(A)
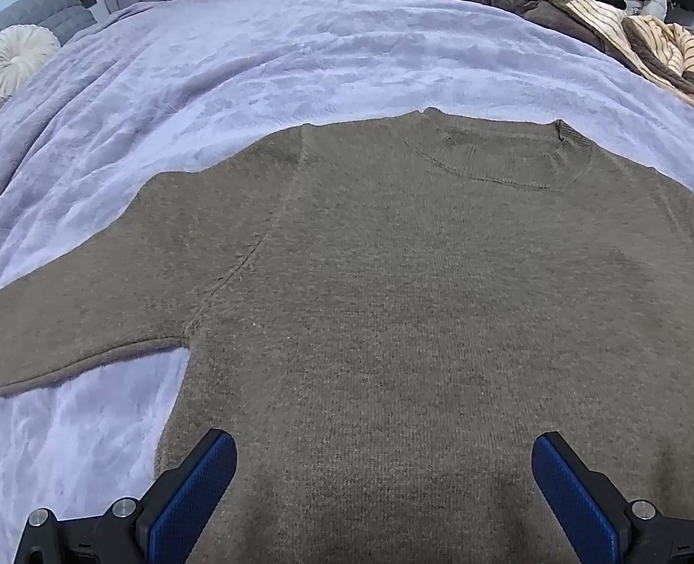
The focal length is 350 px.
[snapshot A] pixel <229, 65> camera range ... 39 cm
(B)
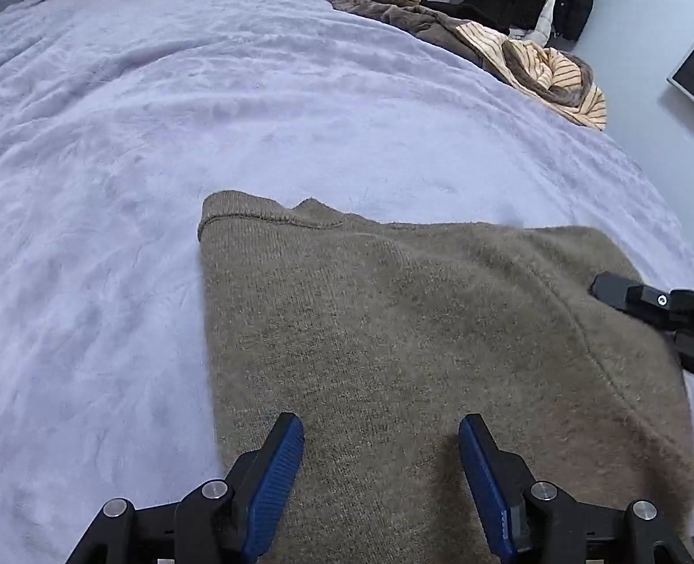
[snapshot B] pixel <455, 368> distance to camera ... 14 cm
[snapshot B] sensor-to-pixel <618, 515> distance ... 5 cm
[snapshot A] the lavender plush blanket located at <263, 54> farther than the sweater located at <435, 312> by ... 21 cm
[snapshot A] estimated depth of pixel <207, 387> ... 17 cm
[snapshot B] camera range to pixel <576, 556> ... 4 cm
